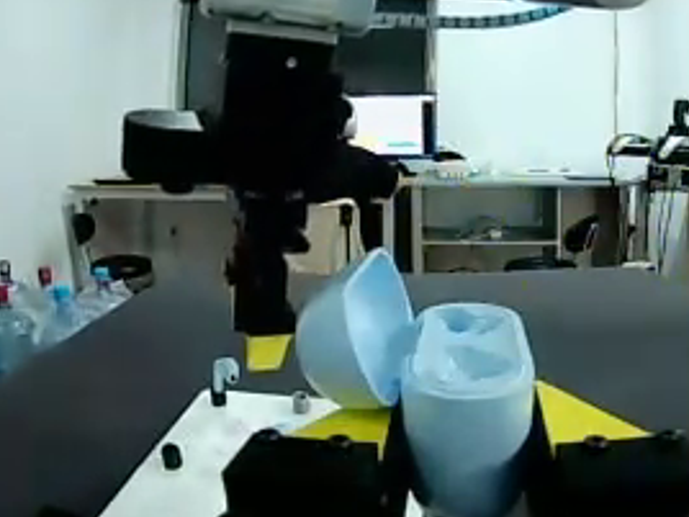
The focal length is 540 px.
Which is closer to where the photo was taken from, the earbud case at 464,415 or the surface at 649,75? The earbud case at 464,415.
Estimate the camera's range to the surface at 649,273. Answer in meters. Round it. 0.6 m.
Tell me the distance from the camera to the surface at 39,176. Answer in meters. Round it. 2.3 m.
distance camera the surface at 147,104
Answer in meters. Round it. 3.1 m.
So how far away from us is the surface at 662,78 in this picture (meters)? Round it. 2.4 m.
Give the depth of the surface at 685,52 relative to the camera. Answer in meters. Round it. 2.4 m.
